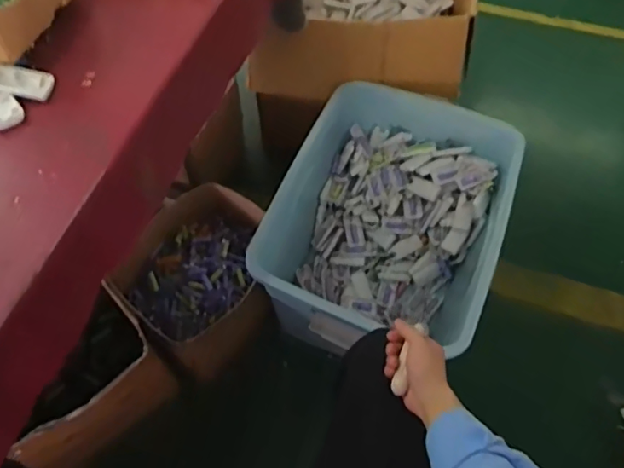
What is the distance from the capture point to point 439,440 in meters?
0.572

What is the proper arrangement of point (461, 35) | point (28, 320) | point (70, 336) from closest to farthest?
point (28, 320), point (70, 336), point (461, 35)

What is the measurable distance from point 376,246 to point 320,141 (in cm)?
31.0

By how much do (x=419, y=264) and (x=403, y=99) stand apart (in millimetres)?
415

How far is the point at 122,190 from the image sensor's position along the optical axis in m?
0.705

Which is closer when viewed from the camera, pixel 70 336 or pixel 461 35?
pixel 70 336

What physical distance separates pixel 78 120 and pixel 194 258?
0.559 m

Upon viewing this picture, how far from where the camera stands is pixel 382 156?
54.32 inches

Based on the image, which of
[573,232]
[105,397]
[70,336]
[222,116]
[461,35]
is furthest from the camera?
[573,232]

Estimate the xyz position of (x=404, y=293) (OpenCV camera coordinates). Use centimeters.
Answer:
(23.0, 14.9, 134.4)

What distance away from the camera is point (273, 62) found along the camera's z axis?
1.360 m

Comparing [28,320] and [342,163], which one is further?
[342,163]

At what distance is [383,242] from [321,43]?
20.04 inches

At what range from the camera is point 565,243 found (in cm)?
179.8

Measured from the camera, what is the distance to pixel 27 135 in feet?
2.316

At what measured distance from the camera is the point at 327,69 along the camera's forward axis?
135.3cm

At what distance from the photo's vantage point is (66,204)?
2.127ft

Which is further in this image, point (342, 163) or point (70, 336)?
point (342, 163)

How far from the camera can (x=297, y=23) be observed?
45.95 inches

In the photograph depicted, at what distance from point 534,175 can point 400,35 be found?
1.008 meters

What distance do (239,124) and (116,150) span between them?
879mm

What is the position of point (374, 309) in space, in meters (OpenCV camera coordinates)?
(0.154, 0.184, 1.323)

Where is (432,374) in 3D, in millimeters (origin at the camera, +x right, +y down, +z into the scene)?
(148, 172, 659)
